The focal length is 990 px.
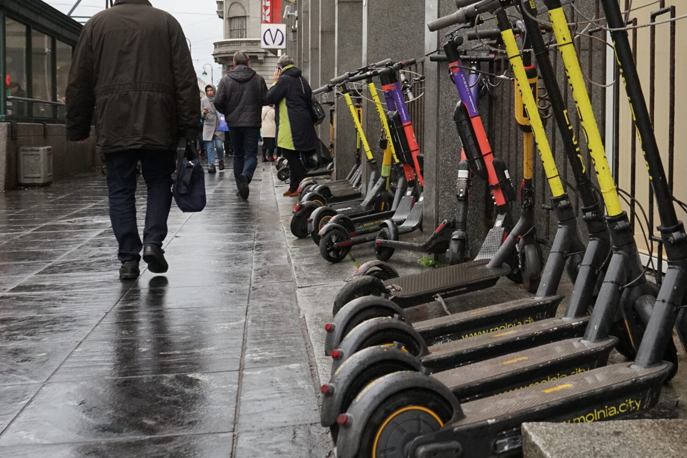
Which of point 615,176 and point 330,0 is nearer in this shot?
point 615,176

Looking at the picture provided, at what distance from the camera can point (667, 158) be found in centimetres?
579

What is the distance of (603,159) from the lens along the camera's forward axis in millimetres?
3651

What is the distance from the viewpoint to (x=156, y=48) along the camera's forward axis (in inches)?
277

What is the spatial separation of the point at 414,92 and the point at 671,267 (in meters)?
6.84

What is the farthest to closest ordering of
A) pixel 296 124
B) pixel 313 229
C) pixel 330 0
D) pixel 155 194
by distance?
pixel 330 0
pixel 296 124
pixel 313 229
pixel 155 194

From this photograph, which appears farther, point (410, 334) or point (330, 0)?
point (330, 0)

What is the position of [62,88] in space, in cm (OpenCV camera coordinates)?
(-636, -321, 2316)

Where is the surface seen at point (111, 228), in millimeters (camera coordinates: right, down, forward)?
(-2428, -20, 10764)

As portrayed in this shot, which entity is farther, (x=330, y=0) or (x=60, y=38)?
(x=60, y=38)

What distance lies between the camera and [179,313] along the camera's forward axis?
19.4ft

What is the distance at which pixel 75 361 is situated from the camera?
4.81m

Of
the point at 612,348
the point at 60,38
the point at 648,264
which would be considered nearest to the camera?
the point at 612,348

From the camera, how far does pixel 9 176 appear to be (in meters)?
17.0

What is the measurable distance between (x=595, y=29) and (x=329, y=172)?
12.8m

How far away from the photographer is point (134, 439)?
3.58 metres

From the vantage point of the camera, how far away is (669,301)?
3292mm

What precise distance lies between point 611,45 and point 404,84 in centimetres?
540

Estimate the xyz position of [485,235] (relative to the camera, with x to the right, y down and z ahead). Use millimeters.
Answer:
(1011, 50, 7046)

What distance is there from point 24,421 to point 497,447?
190 centimetres

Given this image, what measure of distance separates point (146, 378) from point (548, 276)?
179 centimetres

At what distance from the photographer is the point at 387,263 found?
688 centimetres

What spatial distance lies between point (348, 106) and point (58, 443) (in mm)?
10262
